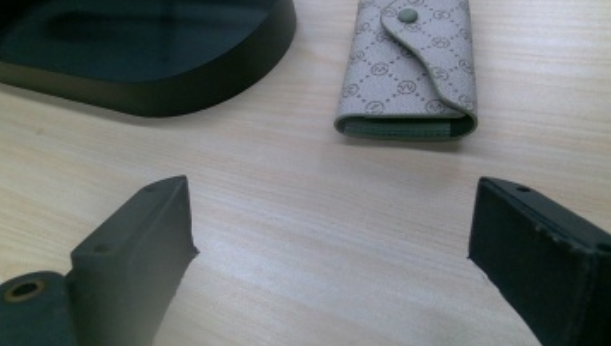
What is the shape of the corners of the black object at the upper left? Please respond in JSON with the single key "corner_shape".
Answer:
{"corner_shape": "rounded"}
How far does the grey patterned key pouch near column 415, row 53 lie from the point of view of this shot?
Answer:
approx. 18.1 centimeters
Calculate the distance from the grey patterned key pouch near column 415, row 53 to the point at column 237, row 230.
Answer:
approx. 12.0 centimeters
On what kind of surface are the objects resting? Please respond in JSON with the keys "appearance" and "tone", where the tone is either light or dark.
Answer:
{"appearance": "wood grain", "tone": "light"}
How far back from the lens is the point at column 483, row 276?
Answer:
approx. 14.4 centimeters
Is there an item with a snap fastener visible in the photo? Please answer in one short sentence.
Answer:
Yes, an item with a snap fastener is visible.
